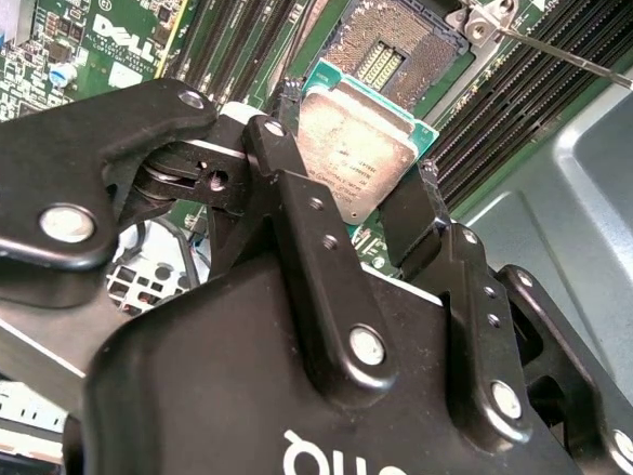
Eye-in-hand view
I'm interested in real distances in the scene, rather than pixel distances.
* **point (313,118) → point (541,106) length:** 11.9 centimeters
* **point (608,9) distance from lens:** 16.5 centimeters
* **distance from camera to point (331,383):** 6.4 centimeters
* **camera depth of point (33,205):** 6.2 centimeters
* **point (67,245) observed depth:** 6.1 centimeters
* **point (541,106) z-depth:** 19.3 centimeters
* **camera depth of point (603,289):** 15.3 centimeters
